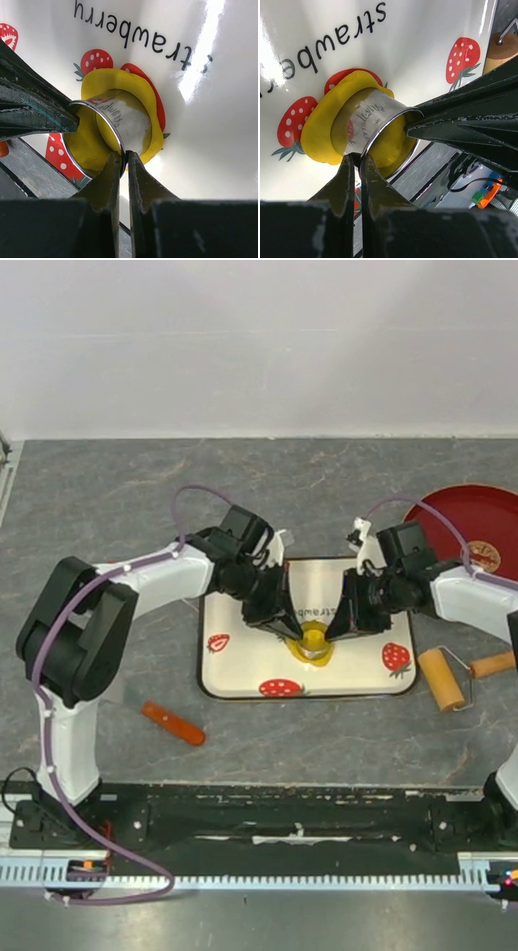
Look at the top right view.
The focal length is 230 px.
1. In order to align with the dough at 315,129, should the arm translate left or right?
Left.
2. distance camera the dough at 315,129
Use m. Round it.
0.15 m.
